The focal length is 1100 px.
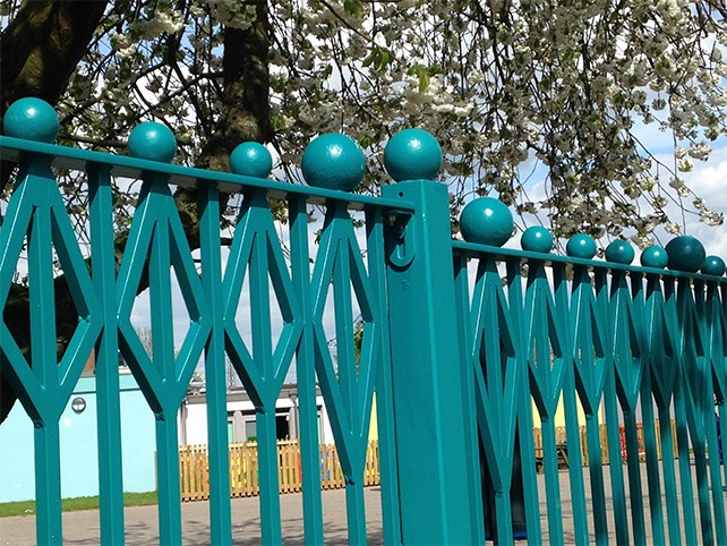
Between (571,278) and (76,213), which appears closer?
(571,278)

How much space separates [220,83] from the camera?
306 inches

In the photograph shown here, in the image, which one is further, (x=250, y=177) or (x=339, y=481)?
(x=339, y=481)

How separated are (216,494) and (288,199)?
56 centimetres

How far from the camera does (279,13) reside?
6.77m

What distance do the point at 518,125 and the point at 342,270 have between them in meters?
5.63

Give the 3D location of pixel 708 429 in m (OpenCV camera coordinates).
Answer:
(1.14, 0.52, 3.64)

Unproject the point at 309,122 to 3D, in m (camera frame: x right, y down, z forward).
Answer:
(-0.31, -0.88, 6.43)

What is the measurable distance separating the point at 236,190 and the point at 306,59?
502cm

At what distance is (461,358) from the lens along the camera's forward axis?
8.02 feet

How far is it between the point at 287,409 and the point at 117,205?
23.3 metres

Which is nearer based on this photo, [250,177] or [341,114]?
[250,177]

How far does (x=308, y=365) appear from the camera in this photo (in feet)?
6.62

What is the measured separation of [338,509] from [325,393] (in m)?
15.3

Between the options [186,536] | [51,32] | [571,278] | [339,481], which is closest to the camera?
[571,278]

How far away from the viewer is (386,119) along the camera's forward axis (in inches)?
258

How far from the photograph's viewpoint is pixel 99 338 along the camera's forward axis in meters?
1.67

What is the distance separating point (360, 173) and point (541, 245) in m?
0.82

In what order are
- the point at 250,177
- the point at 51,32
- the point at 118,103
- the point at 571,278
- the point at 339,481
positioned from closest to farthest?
the point at 250,177, the point at 571,278, the point at 51,32, the point at 118,103, the point at 339,481

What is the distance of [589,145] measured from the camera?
8.24 meters

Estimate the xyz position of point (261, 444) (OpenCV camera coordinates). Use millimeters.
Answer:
(-180, 302, 1937)

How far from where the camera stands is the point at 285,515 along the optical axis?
1652 cm

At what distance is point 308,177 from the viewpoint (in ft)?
7.25
